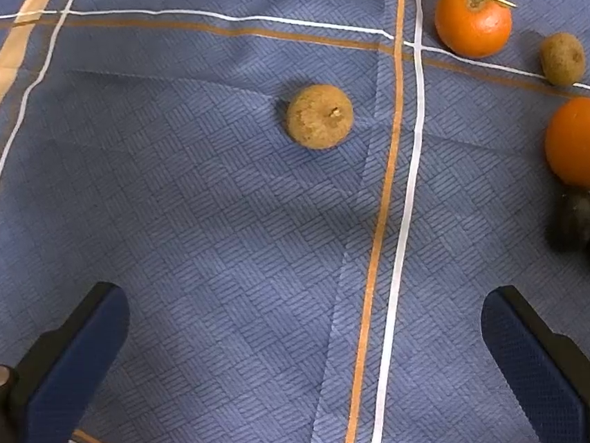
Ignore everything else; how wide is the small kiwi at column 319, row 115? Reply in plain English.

2.6 cm

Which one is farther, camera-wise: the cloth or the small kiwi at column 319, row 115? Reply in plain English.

The cloth, it's more distant.

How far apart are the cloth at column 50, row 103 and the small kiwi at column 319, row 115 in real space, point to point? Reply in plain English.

Looks like 14.4 cm.

